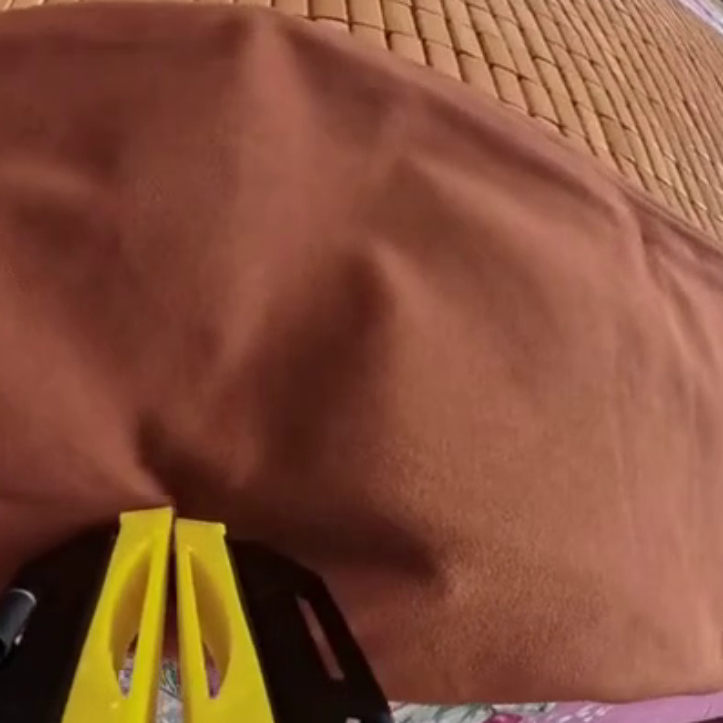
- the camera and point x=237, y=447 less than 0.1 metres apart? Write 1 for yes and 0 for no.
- 0
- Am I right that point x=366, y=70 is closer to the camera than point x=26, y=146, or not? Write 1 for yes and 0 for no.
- 0
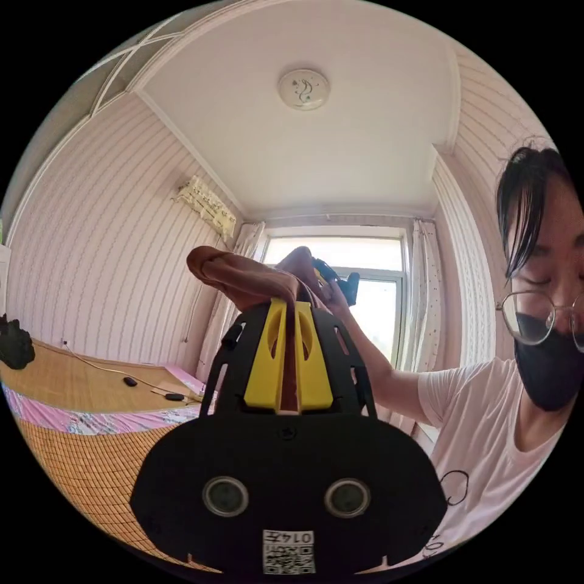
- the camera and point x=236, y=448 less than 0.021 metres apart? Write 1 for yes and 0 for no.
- 0
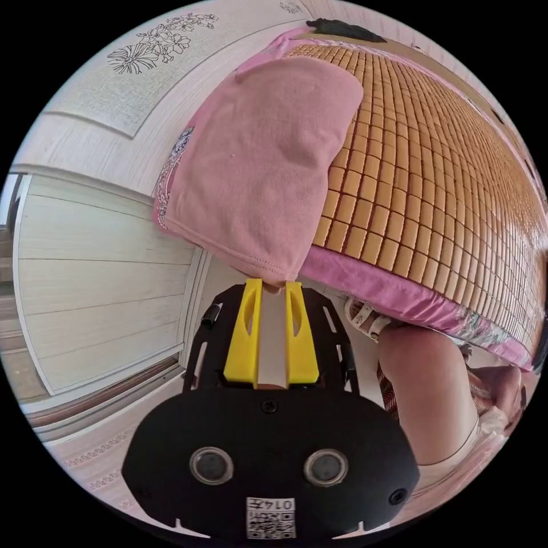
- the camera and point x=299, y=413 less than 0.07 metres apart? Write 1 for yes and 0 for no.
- 1
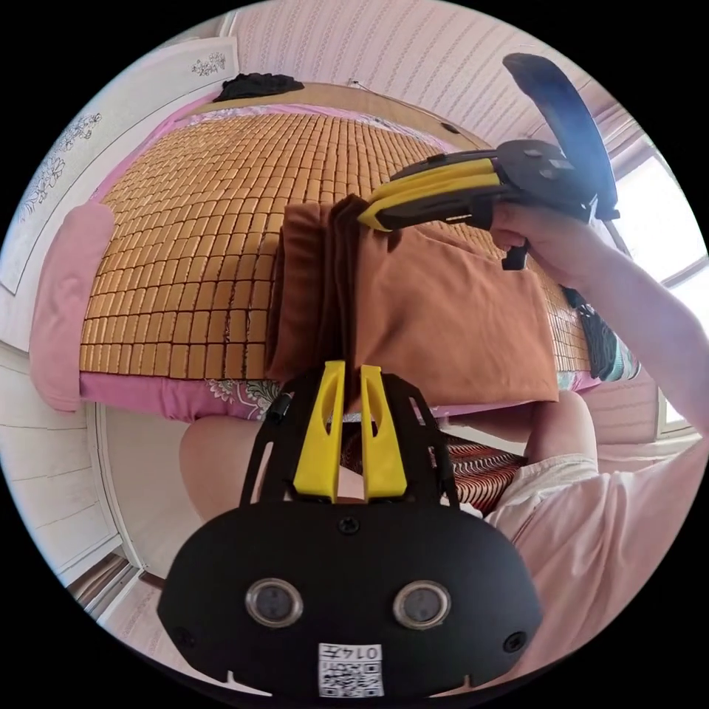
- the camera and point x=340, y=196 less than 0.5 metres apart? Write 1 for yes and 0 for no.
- 1
